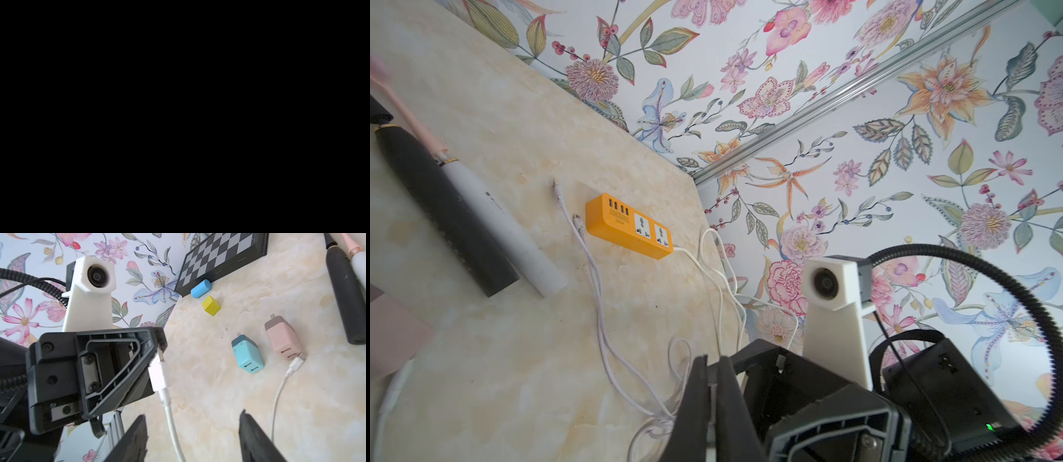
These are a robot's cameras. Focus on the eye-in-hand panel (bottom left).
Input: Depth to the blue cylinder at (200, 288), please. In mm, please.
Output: I'd estimate 477 millimeters.
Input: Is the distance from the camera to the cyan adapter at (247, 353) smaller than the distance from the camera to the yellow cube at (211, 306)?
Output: Yep
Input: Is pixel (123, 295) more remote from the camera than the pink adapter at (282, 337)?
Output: Yep
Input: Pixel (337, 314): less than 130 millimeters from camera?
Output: Nope
